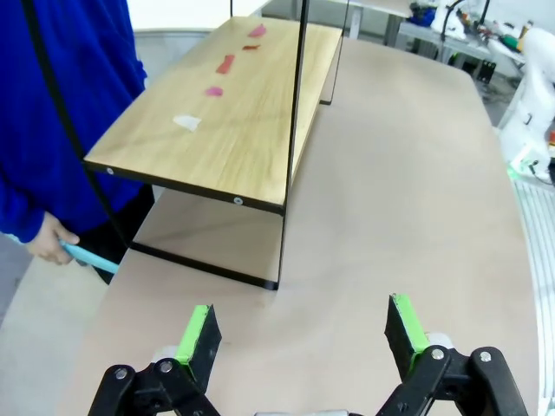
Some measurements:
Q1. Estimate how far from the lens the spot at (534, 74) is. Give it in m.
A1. Somewhere near 0.577 metres.

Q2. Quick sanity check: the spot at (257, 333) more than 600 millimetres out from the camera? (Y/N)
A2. N

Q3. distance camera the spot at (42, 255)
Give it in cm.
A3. Roughly 48.1 centimetres.

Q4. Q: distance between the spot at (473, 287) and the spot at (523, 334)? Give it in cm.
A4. The distance is about 11.4 centimetres.

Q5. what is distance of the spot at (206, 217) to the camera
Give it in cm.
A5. 42.3 centimetres or so.

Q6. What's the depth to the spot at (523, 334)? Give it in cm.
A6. Maybe 32.9 centimetres.

